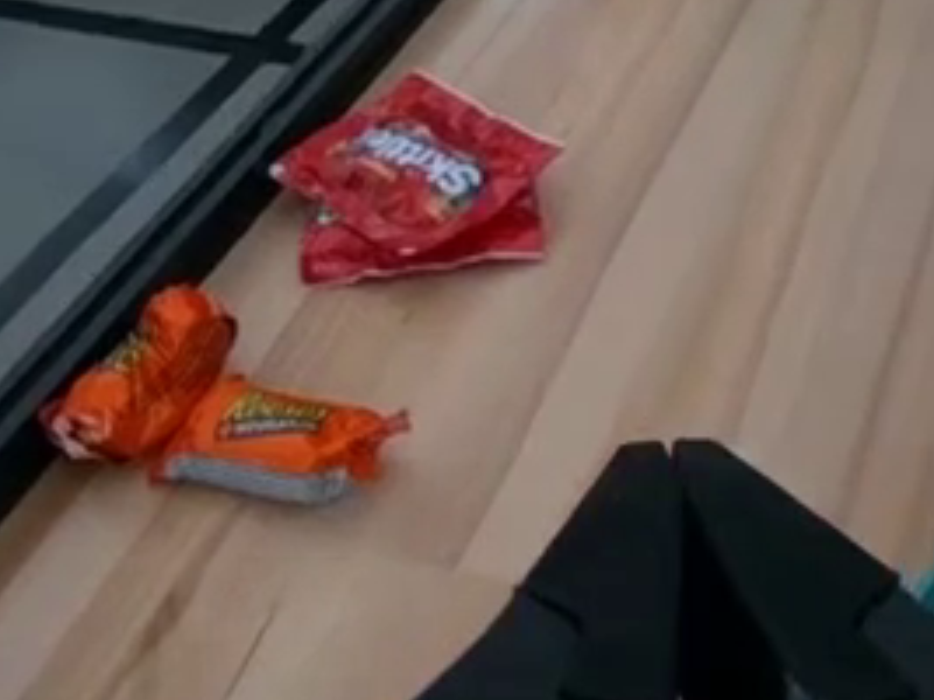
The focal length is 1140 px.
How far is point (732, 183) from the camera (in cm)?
39.5
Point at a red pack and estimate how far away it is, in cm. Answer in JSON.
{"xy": [421, 162], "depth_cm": 38.6}
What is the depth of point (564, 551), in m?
0.081
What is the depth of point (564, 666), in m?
0.064
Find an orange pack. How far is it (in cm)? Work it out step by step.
Position in the image: (117, 414)
Opposite edges: (74, 458), (218, 309)
Apparent size = √((218 − 74)² + (458 − 309)²) = 207 px
True size ≈ 5.8 cm
Depth = focal length × true size / apparent size = 1140 × 5.8 / 207 = 31.9 cm
